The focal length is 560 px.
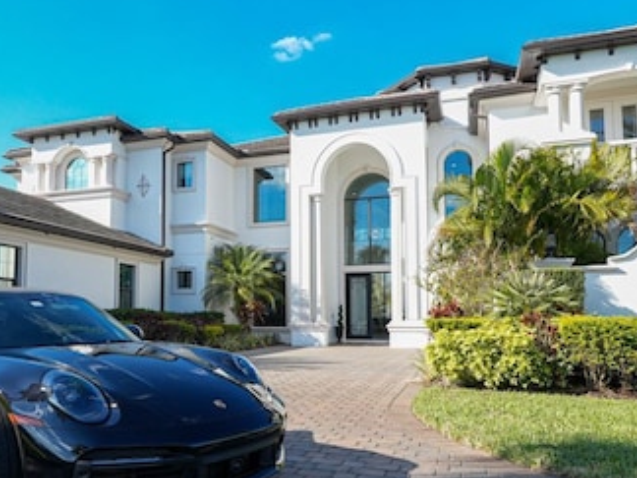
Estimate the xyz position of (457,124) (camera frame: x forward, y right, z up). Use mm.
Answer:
(19423, 4348, 3644)

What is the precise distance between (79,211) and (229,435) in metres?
19.5

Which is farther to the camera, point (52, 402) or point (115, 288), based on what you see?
point (115, 288)

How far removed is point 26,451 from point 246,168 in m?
20.1

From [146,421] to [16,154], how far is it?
2367 centimetres

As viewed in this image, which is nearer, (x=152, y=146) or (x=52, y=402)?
(x=52, y=402)

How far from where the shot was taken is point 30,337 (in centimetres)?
345

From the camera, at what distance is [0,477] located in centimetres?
251

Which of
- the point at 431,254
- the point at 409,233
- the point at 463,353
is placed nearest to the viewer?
the point at 463,353

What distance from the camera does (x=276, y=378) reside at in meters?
9.64

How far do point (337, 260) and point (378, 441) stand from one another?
15.5 meters

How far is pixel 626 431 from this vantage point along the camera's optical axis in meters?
5.35

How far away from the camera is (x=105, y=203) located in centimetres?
1984

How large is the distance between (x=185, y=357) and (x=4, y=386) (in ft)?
3.84

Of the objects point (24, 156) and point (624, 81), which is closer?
point (624, 81)

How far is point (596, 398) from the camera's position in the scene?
25.0ft

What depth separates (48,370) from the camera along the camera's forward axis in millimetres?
2739

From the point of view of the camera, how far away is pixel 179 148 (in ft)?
67.4

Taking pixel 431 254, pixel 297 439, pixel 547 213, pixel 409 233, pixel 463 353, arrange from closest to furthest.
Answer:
1. pixel 297 439
2. pixel 463 353
3. pixel 547 213
4. pixel 431 254
5. pixel 409 233

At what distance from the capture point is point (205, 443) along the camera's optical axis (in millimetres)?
2614

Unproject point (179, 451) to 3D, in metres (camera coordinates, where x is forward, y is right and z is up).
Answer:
(2.53, -0.66, -1.00)

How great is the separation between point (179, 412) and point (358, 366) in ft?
30.9

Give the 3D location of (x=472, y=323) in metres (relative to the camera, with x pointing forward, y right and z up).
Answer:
(9.60, 2.47, -1.41)
